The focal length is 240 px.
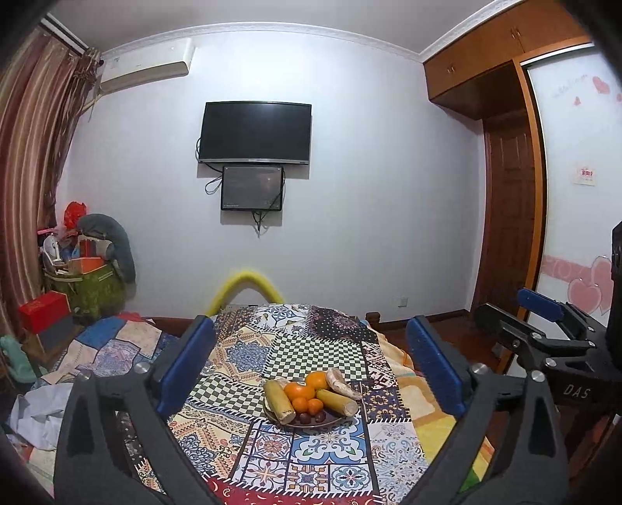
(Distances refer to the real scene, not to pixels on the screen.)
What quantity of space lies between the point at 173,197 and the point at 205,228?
0.322 meters

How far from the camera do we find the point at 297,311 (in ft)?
2.768

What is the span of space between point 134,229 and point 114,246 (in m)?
0.198

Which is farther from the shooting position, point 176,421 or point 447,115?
point 447,115

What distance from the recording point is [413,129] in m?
1.628

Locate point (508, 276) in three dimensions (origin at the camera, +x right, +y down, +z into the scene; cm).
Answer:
(170.4, 22.3, 154.8)

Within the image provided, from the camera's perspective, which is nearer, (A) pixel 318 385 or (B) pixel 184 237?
(A) pixel 318 385

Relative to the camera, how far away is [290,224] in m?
1.589

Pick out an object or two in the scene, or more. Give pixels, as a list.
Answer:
- patchwork-covered worktop (311, 458)

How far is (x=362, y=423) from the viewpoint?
37.0 centimetres

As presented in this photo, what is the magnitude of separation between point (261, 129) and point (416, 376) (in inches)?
59.59

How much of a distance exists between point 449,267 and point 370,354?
1687mm

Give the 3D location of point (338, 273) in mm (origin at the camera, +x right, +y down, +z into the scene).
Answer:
(193, 166, 1720)

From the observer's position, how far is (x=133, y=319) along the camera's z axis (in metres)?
0.880

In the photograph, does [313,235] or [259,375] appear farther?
[313,235]

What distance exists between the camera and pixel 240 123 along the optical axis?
52.41 inches

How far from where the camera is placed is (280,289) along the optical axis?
165.6 centimetres

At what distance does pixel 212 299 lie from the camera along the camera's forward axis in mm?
1567
